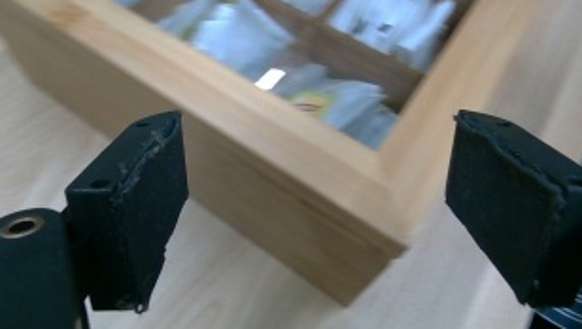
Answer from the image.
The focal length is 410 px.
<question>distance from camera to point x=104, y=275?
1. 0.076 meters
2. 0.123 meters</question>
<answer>1. 0.076 meters</answer>
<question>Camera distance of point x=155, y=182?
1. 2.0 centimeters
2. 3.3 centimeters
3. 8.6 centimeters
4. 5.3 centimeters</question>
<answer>3. 8.6 centimeters</answer>
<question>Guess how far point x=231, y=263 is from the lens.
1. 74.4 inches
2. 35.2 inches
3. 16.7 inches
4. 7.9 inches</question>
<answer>4. 7.9 inches</answer>
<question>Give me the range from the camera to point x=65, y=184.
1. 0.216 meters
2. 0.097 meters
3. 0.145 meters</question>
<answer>1. 0.216 meters</answer>
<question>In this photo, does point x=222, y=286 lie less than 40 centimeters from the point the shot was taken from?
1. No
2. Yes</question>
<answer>2. Yes</answer>
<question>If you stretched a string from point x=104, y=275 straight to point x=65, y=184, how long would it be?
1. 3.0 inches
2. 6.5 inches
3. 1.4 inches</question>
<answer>2. 6.5 inches</answer>
